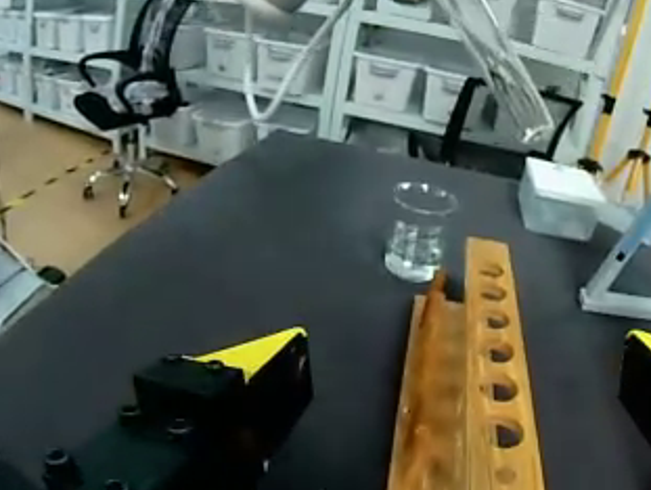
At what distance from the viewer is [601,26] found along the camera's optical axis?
1644 mm

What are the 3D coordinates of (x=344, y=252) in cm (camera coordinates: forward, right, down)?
(47.9, 2.0, 0.8)

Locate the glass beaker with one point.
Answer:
(417,233)

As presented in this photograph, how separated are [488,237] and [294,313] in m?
0.282

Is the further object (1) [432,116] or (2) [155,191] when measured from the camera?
(2) [155,191]

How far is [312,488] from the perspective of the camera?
243mm

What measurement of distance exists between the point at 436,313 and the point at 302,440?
0.484 feet

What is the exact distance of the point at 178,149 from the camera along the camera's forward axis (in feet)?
7.757

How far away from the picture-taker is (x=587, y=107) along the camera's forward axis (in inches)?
69.58

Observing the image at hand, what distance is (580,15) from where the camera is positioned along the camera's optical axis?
4.492ft

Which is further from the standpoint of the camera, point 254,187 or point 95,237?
point 95,237

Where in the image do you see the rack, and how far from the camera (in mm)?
(474,417), 196 mm

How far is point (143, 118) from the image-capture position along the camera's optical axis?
1.711 metres

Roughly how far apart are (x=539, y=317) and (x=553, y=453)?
0.166 m

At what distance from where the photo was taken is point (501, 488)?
0.522ft

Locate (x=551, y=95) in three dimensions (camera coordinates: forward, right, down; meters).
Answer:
(1.249, 0.727, -0.491)

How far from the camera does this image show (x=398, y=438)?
10.53 inches

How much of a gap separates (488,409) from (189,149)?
2.358 metres

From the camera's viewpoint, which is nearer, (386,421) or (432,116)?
(386,421)
